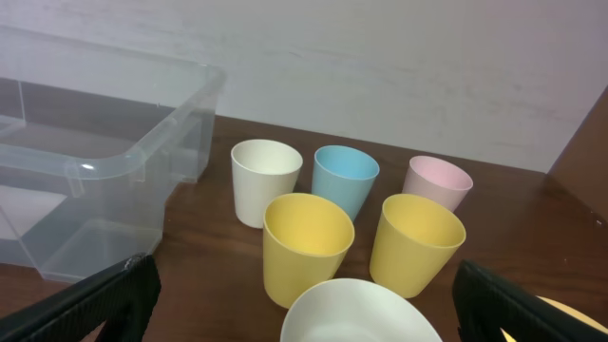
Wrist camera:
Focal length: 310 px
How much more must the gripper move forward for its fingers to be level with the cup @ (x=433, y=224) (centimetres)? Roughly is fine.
The cup @ (x=433, y=224): 19 cm.
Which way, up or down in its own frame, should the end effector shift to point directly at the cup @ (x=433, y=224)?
In the gripper's own frame, pointing straight at the cup @ (x=433, y=224) requires the gripper to move down.
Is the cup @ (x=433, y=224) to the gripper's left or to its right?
It's right for the cup @ (x=433, y=224).
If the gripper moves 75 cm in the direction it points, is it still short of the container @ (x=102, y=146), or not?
Nope.
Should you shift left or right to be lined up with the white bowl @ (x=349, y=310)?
Right for the white bowl @ (x=349, y=310).
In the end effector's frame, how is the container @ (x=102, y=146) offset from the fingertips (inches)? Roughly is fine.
Move 11 in left, 3 in down and 13 in forward.
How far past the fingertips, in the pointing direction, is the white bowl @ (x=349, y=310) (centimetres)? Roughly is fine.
11 cm from the fingertips.
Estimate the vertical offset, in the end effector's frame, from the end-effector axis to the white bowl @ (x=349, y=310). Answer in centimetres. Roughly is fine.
Move the gripper 14 cm down.
